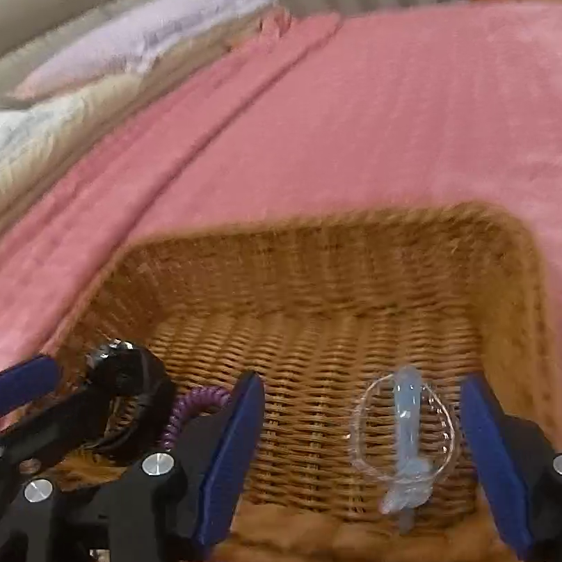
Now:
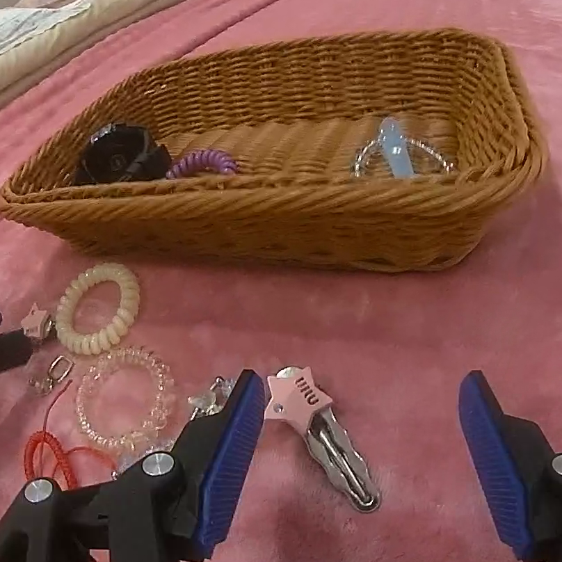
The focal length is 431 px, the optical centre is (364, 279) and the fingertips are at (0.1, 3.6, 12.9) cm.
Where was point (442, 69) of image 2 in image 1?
[461, 260]
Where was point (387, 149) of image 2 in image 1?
[403, 407]
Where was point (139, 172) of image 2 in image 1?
[143, 418]
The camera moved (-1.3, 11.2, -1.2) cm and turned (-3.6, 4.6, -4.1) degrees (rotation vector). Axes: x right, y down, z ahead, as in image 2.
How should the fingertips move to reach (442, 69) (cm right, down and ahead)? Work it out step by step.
Match in image 1: (461, 260)
Lens distortion: too large to triangulate
Estimated depth: about 25.1 cm
Right of the camera: about 5.0 cm
Down from the camera: about -13.5 cm
From the fingertips = (right, down, depth) - fingertips = (5.0, -13.5, 25.1) - (0.1, 3.6, 12.9) = (4.9, -17.1, 12.2) cm
Between the fingers? no
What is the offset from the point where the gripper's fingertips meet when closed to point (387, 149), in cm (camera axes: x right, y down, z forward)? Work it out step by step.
Match in image 1: (403, 407)
Lens distortion: small
With the camera's turn undone = (403, 407) rotated by (3.6, -4.6, 4.1) degrees = (360, 379)
Shift in y = 379 - 149 = 230 px
Pixels from centre = 379 - 279 = 100 px
Depth = (focal length * move down - pixels from centre * move ahead) / shift = (431 * 11.2 - 100 * (-1.2)) / 230 = (4827.2 - (-120)) / 230 = 4947.2 / 230 = 21.5 cm
Right of the camera: about 1.2 cm
Down from the camera: about -6.7 cm
From the fingertips = (right, down, depth) - fingertips = (1.2, -6.7, 21.5) - (0.1, 3.6, 12.9) = (1.1, -10.3, 8.6) cm
Between the fingers? no
